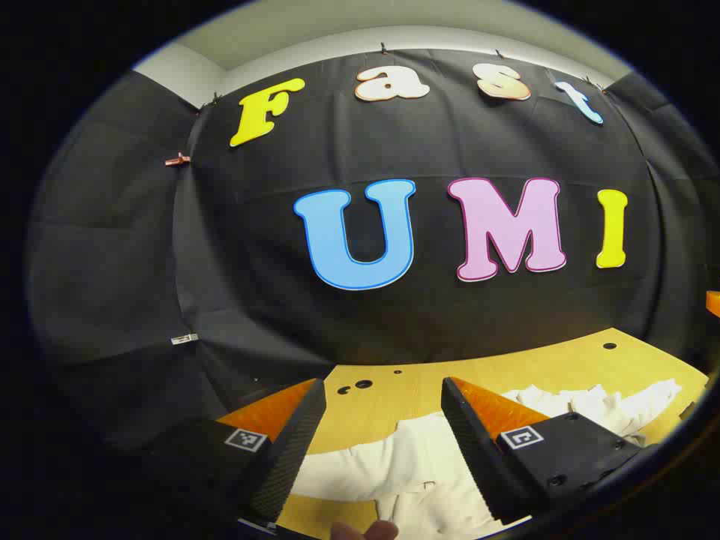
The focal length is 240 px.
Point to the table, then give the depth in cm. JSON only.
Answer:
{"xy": [562, 360], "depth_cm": 48.8}

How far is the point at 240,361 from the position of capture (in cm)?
70.1

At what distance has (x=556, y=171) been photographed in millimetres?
474

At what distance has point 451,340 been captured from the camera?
25.79 inches

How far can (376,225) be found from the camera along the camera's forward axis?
0.616 meters

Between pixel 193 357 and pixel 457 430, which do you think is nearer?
pixel 457 430

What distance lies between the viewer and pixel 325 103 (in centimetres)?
58.9

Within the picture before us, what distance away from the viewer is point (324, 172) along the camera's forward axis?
621 millimetres

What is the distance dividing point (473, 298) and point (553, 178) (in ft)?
1.602

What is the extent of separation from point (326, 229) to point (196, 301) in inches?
20.22

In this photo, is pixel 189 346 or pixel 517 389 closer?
pixel 517 389

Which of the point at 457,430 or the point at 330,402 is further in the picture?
the point at 330,402

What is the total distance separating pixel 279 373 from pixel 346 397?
30.5 cm

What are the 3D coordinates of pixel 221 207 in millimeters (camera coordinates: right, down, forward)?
(-473, -241, 694)

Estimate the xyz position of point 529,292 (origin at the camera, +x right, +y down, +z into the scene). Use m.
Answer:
(0.476, 0.069, 0.552)

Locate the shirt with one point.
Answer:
(419,465)

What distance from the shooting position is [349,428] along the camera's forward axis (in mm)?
435

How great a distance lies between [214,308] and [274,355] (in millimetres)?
275

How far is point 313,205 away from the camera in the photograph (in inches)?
24.98
